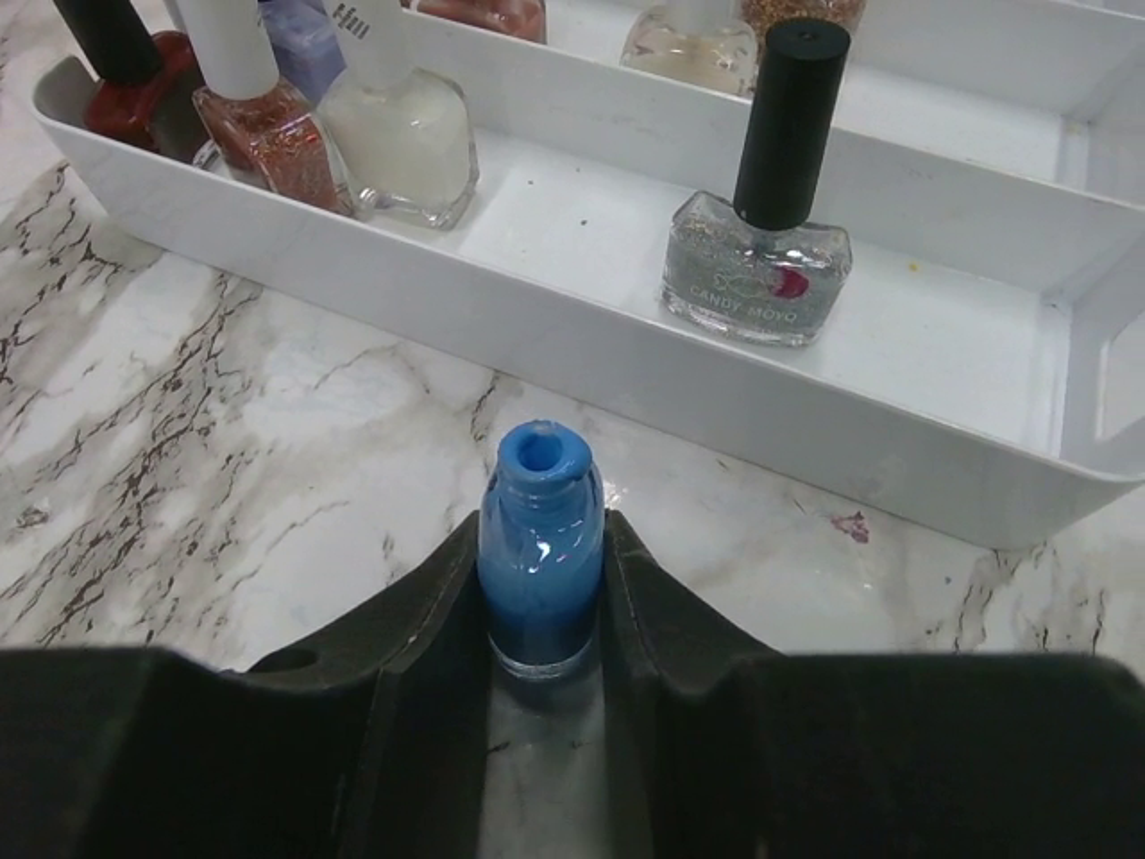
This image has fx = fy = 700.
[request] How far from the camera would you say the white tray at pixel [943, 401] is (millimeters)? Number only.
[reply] 170
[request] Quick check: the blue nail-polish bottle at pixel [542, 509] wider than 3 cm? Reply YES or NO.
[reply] NO
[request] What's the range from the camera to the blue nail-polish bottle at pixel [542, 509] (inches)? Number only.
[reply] 4.0
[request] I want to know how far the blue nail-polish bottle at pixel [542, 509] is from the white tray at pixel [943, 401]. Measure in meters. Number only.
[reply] 0.119
